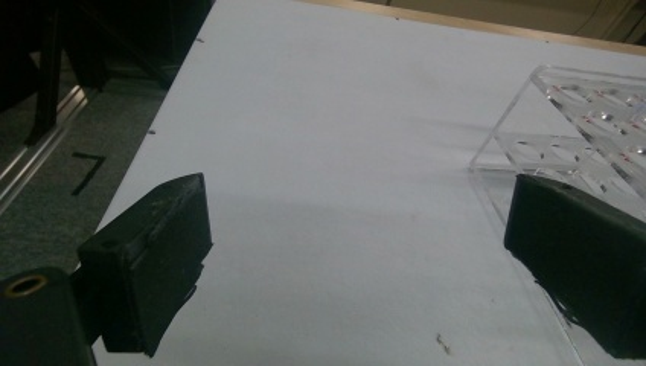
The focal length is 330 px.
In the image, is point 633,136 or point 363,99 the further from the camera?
point 363,99

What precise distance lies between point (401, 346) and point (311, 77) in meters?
0.207

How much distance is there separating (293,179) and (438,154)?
104 mm

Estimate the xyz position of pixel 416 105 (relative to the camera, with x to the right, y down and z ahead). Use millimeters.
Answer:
(75, -62, 264)

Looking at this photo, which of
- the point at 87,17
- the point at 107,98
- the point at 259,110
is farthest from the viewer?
the point at 107,98

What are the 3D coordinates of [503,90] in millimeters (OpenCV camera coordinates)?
(170, -87, 309)

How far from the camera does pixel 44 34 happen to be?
1.008 meters

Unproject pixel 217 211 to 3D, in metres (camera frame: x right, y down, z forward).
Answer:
(-0.052, 0.014, 0.162)

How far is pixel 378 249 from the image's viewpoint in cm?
16.5

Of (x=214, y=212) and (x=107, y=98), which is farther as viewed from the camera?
(x=107, y=98)

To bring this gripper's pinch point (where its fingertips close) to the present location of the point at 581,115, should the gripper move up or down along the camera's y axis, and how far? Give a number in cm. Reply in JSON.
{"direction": "up", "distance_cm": 3.3}

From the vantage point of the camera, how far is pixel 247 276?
14.2 cm

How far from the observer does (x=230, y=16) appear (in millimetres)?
321

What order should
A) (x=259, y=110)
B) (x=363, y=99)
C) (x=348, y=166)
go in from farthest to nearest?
(x=363, y=99) → (x=259, y=110) → (x=348, y=166)

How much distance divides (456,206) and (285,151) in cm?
10.7

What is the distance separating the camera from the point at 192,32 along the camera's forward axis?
1286 mm

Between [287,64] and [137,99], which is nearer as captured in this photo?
[287,64]

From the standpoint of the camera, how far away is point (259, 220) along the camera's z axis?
163 mm

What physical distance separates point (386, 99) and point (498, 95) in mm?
118

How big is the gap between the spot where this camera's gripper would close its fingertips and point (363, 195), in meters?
0.078

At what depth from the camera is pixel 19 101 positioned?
1.069 metres

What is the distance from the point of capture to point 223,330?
0.126m

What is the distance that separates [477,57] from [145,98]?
1295 mm

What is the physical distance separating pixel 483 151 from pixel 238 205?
17.6cm

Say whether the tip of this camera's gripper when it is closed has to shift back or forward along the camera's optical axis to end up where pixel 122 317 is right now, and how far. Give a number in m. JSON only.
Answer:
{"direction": "back", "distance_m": 0.050}

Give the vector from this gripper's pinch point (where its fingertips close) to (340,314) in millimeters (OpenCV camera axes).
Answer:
(-2, 54, 28)

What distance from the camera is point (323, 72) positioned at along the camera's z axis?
0.276m
